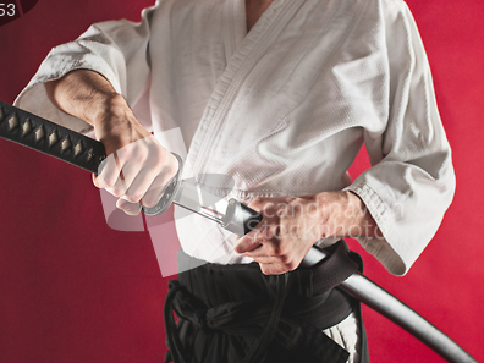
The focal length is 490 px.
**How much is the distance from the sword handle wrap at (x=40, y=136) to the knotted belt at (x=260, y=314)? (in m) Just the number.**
0.421

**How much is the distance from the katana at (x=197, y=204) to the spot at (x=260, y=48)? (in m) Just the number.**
0.337

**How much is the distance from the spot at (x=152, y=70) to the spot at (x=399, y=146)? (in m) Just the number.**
0.448

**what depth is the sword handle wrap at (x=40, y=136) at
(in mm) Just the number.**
521

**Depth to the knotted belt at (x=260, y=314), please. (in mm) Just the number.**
762

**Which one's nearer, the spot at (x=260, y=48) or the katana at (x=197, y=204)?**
katana at (x=197, y=204)

